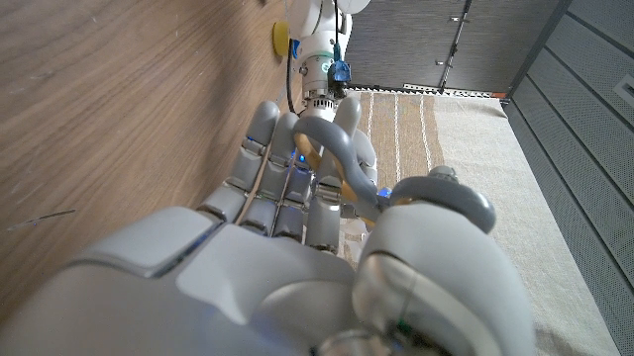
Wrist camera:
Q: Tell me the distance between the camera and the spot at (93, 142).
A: 0.198 metres.
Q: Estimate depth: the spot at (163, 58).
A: 0.258 metres.
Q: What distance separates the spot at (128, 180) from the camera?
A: 0.232 metres.
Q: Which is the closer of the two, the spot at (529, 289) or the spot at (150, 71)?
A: The spot at (150, 71).
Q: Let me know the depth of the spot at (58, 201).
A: 0.179 metres.
